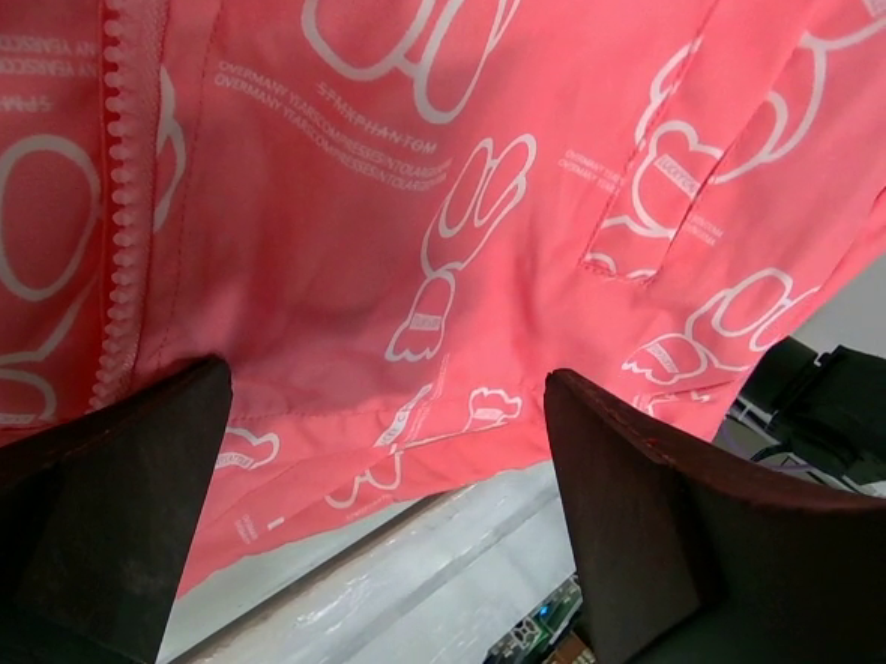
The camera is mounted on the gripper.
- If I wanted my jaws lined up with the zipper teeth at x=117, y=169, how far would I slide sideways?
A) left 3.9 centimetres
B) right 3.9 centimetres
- A
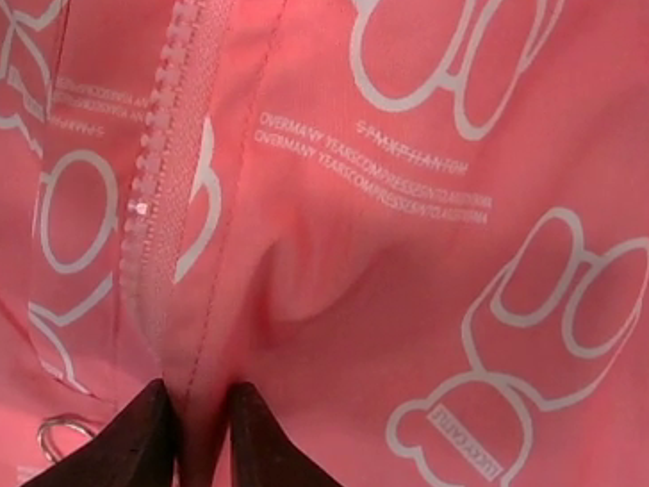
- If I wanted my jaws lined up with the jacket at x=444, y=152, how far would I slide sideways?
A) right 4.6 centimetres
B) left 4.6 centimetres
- A
